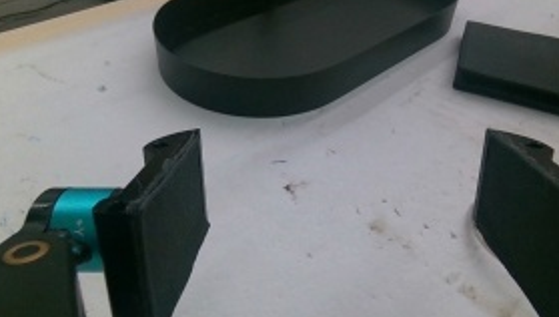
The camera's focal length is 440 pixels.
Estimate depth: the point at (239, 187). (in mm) 236 mm, roughly.
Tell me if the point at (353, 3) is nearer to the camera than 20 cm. no
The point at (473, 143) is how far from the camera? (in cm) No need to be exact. I'd estimate 27 cm.
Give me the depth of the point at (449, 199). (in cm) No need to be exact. 23 cm, roughly.
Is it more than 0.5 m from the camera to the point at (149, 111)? no
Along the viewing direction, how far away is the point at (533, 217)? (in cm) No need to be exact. Roughly 8 cm.
